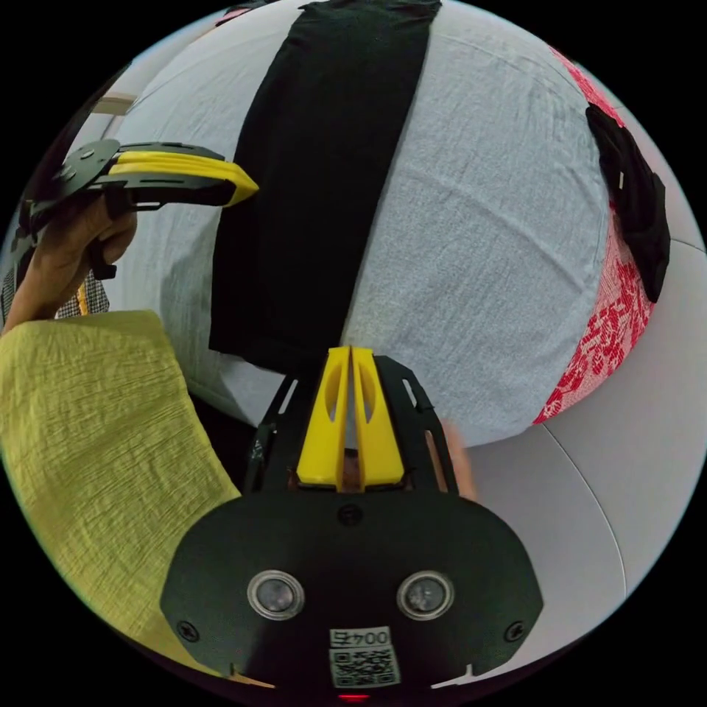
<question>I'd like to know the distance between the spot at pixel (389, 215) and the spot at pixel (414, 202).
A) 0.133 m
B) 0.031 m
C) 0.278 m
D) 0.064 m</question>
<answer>B</answer>
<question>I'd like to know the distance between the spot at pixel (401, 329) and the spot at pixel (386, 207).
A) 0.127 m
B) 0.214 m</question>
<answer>A</answer>
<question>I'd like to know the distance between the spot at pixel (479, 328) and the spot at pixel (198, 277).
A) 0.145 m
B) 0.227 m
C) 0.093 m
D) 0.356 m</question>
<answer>D</answer>
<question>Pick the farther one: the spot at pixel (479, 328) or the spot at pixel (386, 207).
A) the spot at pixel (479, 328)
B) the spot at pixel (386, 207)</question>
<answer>A</answer>
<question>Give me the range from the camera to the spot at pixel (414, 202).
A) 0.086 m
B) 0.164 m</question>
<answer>B</answer>
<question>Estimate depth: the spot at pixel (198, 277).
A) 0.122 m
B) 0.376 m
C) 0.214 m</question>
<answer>C</answer>
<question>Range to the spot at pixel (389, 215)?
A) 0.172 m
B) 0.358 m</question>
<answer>A</answer>
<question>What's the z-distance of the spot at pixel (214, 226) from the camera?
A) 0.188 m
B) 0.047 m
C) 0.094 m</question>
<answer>A</answer>
